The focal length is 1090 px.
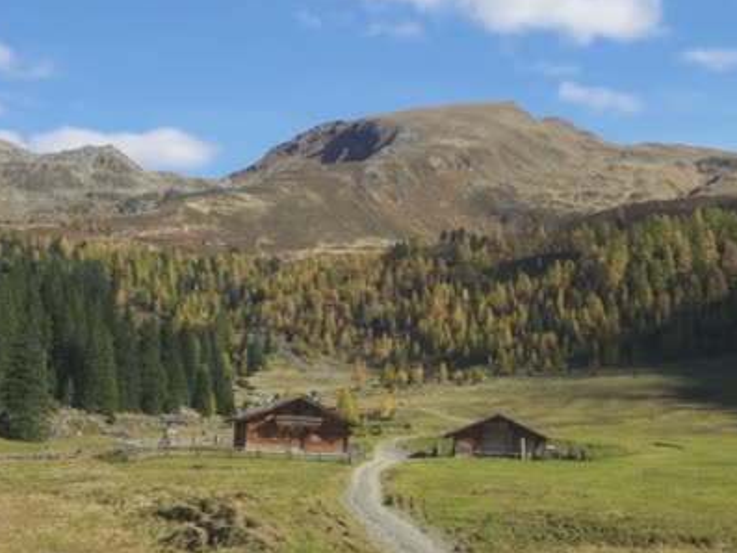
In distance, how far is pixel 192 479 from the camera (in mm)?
75545

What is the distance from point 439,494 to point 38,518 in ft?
86.3

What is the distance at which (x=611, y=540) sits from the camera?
5686cm

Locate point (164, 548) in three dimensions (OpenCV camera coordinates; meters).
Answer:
(-10.05, 13.39, 53.58)

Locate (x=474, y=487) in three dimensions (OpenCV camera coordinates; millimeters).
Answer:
(7447, 14838, 76718)

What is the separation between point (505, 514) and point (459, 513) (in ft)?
10.6

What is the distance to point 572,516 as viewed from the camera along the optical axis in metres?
61.4

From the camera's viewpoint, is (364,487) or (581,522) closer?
(581,522)

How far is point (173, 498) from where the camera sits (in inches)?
2559

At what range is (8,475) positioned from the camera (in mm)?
78946

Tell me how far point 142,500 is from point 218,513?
25.5 feet

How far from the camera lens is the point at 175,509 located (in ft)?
202

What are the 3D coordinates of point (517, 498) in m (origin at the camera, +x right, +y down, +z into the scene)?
(9.48, 14.17, 69.60)

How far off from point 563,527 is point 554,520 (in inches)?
63.4

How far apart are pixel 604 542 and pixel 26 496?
3510 centimetres

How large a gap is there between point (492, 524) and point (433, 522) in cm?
394

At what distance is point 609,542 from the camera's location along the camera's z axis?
56.5m

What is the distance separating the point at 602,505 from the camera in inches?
2598

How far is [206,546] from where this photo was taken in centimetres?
5350

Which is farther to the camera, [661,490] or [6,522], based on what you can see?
[661,490]
